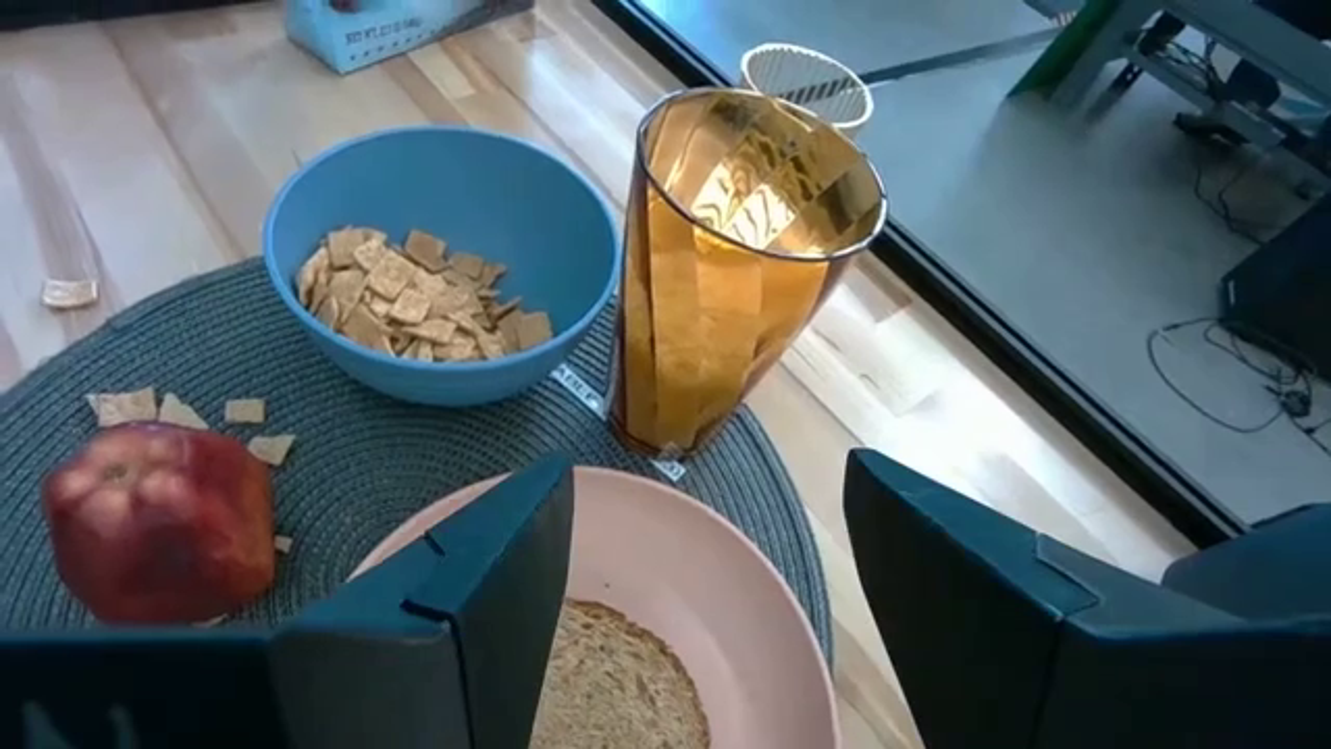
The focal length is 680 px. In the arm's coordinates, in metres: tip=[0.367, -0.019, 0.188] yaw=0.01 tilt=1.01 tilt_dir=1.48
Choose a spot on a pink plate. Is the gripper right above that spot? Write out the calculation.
Pink plate: at (668, 564)
Where the gripper would land: (608, 716)
Error right in the image ≈ 0.023 m
Error up in the image ≈ 0.062 m
Image right, in the arm's axes = (cos(yaw), sin(yaw)) = (cos(0.01), sin(0.01)) = (1.000, 0.010)
Image up, in the arm's axes = (-sin(yaw), cos(yaw)) = (-0.010, 1.000)
Move = error right * image right + error up * image up = 0.023 * (1.000, 0.010) + 0.062 * (-0.010, 1.000) = (0.022, 0.062) m
Target = tip + move = (0.367, -0.019) + (0.022, 0.062) = (0.389, 0.043) m
Length of the move = sqrt(0.022^2 + 0.062^2) = 0.066 m
Lined up (within 0.02 m)? 0.066 >= 0.02, so no
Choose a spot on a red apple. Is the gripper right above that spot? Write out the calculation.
Red apple: at (159, 498)
Where the gripper would land: (608, 716)
Error right in the image ≈ -0.148 m
Error up in the image ≈ 0.040 m
Image right, in the arm's axes = (cos(yaw), sin(yaw)) = (cos(0.01), sin(0.01)) = (1.000, 0.010)
Image up, in the arm's axes = (-sin(yaw), cos(yaw)) = (-0.010, 1.000)
Move = error right * image right + error up * image up = -0.148 * (1.000, 0.010) + 0.040 * (-0.010, 1.000) = (-0.148, 0.039) m
Target = tip + move = (0.367, -0.019) + (-0.148, 0.039) = (0.219, 0.020) m
Length of the move = sqrt((-0.148)^2 + 0.039^2) = 0.153 m
Lined up (within 0.02 m)? 0.153 >= 0.02, so no
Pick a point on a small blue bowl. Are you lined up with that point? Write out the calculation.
Small blue bowl: at (460, 184)
Where the gripper would land: (608, 716)
Error right in the image ≈ -0.096 m
Error up in the image ≈ 0.241 m
Image right, in the arm's axes = (cos(yaw), sin(yaw)) = (cos(0.01), sin(0.01)) = (1.000, 0.010)
Image up, in the arm's axes = (-sin(yaw), cos(yaw)) = (-0.010, 1.000)
Move = error right * image right + error up * image up = -0.096 * (1.000, 0.010) + 0.241 * (-0.010, 1.000) = (-0.098, 0.240) m
Target = tip + move = (0.367, -0.019) + (-0.098, 0.240) = (0.269, 0.221) m
Length of the move = sqrt((-0.098)^2 + 0.240^2) = 0.259 m
Lined up (within 0.02 m)? 0.259 >= 0.02, so no
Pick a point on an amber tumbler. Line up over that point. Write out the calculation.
Amber tumbler: at (755, 190)
Where the gripper would land: (608, 716)
Error right in the image ≈ 0.037 m
Error up in the image ≈ 0.169 m
Image right, in the arm's axes = (cos(yaw), sin(yaw)) = (cos(0.01), sin(0.01)) = (1.000, 0.010)
Image up, in the arm's axes = (-sin(yaw), cos(yaw)) = (-0.010, 1.000)
Move = error right * image right + error up * image up = 0.037 * (1.000, 0.010) + 0.169 * (-0.010, 1.000) = (0.035, 0.169) m
Target = tip + move = (0.367, -0.019) + (0.035, 0.169) = (0.402, 0.150) m
Length of the move = sqrt(0.035^2 + 0.169^2) = 0.173 m
Lined up before the move (within 0.02 m)? 0.173 >= 0.02, so no
